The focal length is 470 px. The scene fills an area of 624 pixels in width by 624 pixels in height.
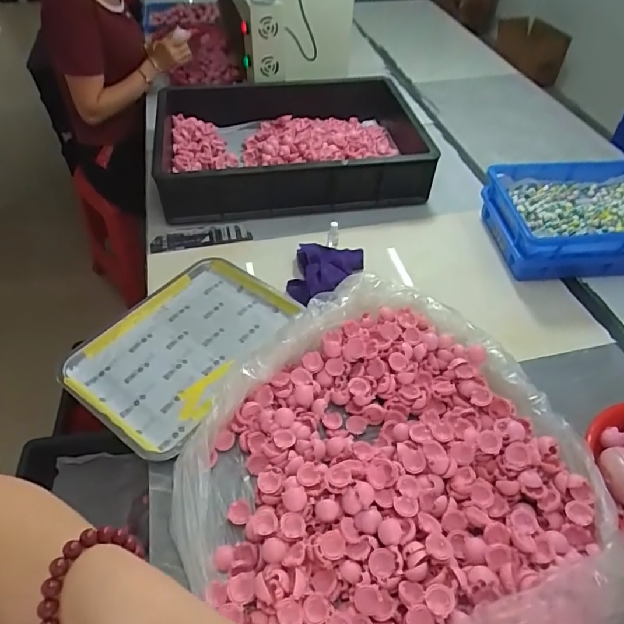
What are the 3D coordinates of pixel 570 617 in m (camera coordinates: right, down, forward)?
(0.265, 0.314, 0.478)

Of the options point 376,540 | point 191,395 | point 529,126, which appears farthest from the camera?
point 529,126

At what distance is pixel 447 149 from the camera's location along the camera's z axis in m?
1.260

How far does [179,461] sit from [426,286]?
622mm

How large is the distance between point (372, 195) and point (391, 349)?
0.434 metres

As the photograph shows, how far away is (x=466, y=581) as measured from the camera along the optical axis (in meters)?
0.512

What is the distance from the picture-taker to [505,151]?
1.282 m

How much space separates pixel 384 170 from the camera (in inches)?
38.80

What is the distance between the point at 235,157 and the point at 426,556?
3.008ft

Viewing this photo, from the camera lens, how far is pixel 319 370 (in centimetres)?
71.6

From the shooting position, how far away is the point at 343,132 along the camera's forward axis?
1.154 metres

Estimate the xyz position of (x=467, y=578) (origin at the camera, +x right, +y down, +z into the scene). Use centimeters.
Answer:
(17.1, 29.3, 51.3)

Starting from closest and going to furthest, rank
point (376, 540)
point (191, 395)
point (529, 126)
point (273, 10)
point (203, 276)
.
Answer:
1. point (376, 540)
2. point (191, 395)
3. point (203, 276)
4. point (273, 10)
5. point (529, 126)

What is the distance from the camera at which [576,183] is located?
0.991m

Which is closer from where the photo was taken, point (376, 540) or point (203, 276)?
point (376, 540)

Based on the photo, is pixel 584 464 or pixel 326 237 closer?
pixel 584 464

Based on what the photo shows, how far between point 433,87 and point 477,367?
95.4 centimetres

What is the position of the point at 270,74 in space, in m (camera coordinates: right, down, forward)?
(-0.110, -0.627, 1.233)

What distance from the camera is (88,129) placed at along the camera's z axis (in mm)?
1214

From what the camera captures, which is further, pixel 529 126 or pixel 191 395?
pixel 529 126

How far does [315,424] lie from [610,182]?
83.8cm

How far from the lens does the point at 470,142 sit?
1265mm

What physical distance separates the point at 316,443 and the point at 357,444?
0.192 feet
